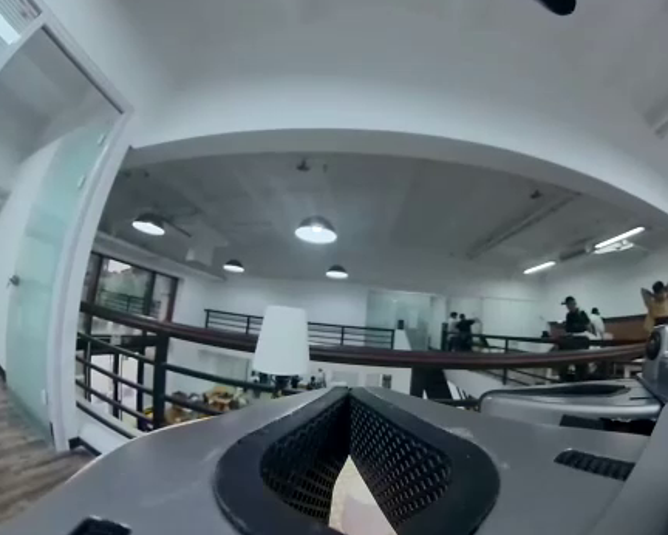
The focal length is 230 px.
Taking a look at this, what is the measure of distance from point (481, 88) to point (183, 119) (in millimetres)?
2076

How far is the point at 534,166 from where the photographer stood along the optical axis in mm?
1141

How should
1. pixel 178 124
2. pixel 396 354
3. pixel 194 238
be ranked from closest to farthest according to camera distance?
1. pixel 396 354
2. pixel 178 124
3. pixel 194 238

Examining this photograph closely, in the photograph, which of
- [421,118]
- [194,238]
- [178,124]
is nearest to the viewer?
[421,118]

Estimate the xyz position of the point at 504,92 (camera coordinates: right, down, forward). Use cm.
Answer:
(117.8, -124.4, 118.0)

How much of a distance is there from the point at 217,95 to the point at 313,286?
16.902 ft

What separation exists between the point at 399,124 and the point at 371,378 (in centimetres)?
597.4

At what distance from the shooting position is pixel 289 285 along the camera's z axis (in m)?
6.216

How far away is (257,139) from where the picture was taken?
4.338 ft

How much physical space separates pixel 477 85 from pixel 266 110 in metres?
1.411

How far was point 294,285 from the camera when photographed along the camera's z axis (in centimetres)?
621.8

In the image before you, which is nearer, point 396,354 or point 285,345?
point 285,345

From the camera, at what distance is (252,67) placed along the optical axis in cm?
143.3

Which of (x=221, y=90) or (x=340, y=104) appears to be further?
(x=221, y=90)

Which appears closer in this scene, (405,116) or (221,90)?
(405,116)

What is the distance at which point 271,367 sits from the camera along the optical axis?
548mm

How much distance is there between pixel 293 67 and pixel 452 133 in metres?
1.207

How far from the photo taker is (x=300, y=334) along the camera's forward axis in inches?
23.74

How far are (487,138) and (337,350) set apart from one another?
1.446 m

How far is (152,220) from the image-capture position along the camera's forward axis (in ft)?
9.990

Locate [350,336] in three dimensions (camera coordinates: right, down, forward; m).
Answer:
(0.422, 1.813, 5.978)

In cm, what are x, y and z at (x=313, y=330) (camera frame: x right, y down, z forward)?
(-55.2, 164.4, 599.3)

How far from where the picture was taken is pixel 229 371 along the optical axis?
18.887ft
